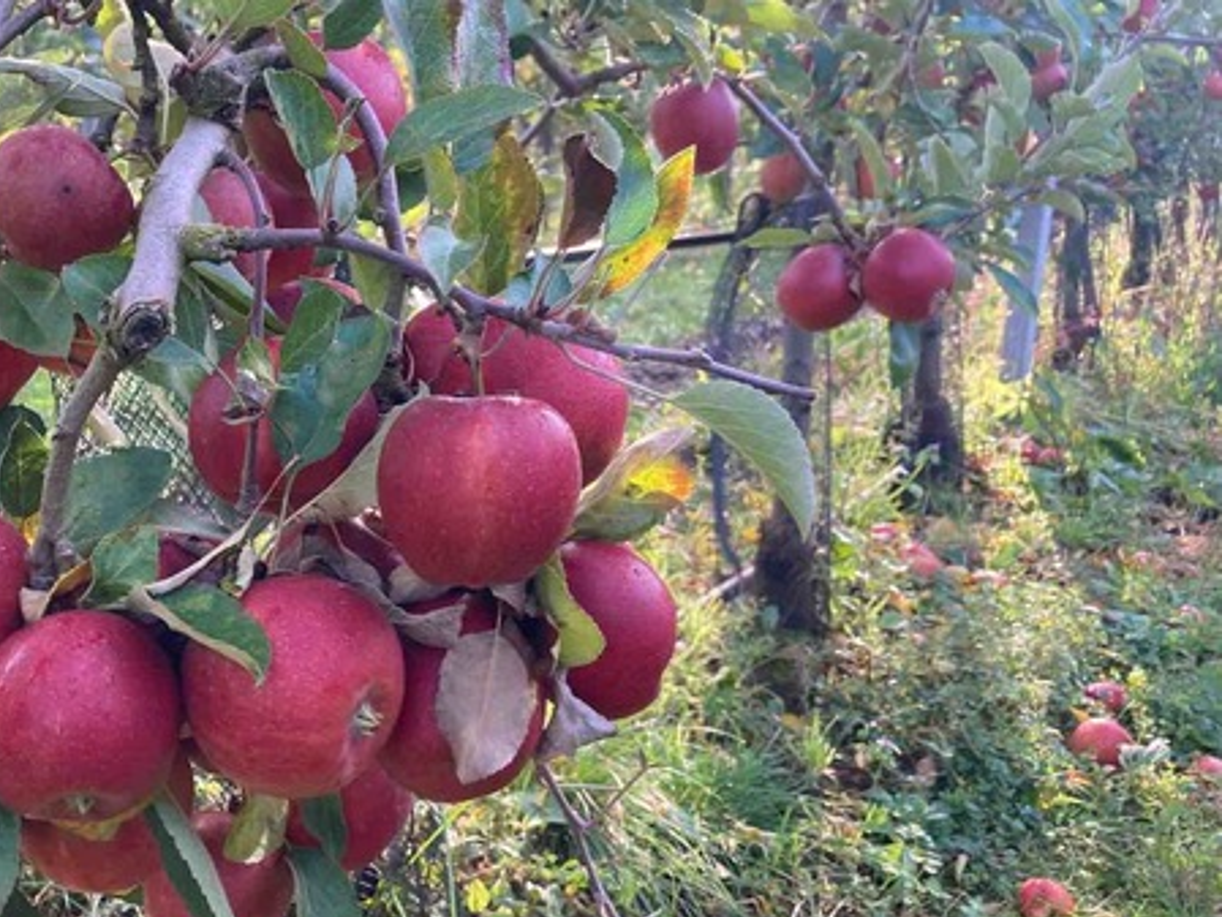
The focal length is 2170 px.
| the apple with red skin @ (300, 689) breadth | 76 mm |
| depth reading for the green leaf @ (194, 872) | 747 mm |
